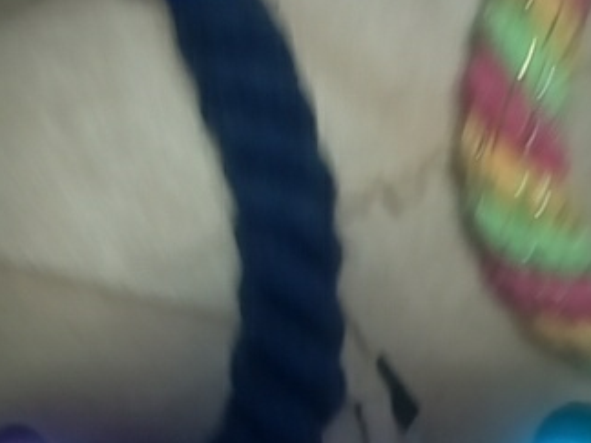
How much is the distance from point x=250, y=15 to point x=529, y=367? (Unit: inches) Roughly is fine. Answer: Around 3 inches
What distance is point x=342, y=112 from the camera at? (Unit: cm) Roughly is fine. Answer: Around 11 centimetres
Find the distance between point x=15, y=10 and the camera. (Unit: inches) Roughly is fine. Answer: Around 4 inches
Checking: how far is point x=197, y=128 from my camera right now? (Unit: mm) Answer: Around 102 millimetres
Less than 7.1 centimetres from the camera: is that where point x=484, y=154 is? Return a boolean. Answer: False
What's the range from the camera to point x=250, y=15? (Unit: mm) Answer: Around 99 millimetres
